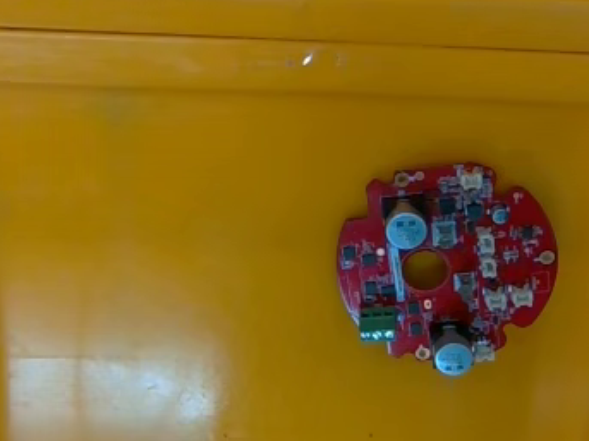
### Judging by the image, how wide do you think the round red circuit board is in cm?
8.8cm

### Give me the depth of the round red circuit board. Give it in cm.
27.6cm

